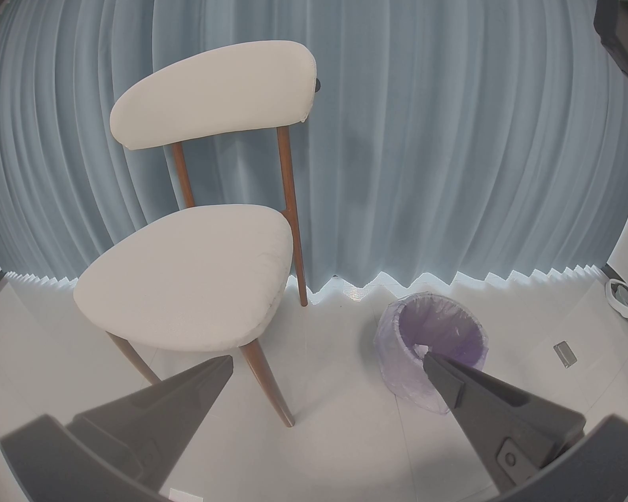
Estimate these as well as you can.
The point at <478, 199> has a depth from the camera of 24 inches.
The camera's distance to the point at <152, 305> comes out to 9 inches.
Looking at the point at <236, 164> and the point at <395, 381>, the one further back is the point at <236, 164>.
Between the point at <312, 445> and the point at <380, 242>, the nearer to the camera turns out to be the point at <312, 445>.
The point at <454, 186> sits 26 inches from the camera.
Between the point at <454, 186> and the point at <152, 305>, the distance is 36 inches.
